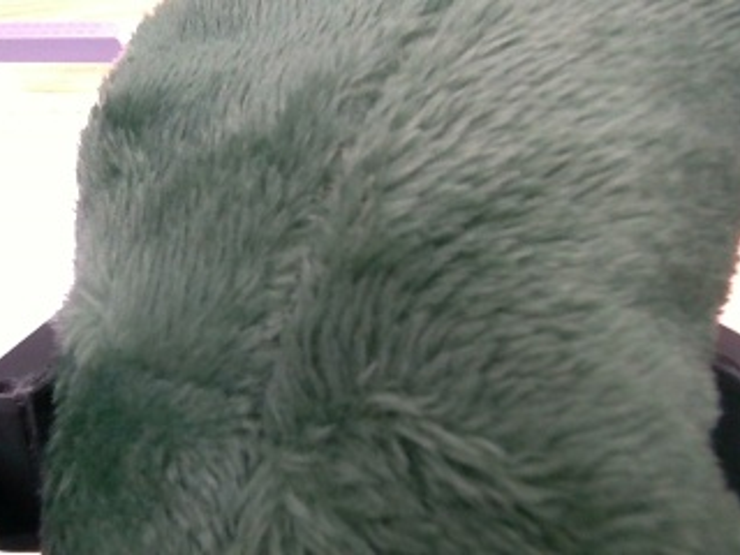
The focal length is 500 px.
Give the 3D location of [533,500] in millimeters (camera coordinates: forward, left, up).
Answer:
(49, -15, -21)

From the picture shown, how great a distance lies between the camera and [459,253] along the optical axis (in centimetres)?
5.2

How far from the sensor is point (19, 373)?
0.232 feet

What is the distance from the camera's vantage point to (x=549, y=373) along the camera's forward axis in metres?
0.050

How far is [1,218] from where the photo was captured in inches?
10.05

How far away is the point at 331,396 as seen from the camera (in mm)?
53

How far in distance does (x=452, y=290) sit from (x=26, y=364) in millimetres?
67

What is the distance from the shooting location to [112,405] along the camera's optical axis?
0.058m

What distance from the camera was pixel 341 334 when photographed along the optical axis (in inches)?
2.09

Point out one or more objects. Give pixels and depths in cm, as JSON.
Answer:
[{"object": "green plush toy", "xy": [415, 287], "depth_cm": 5.2}]

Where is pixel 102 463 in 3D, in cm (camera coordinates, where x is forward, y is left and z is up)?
(5.7, 3.2, -2.2)

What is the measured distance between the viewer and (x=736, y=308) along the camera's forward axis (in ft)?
0.710

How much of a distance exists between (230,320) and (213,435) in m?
0.013

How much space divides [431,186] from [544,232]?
0.040ft

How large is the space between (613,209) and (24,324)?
26.7 centimetres
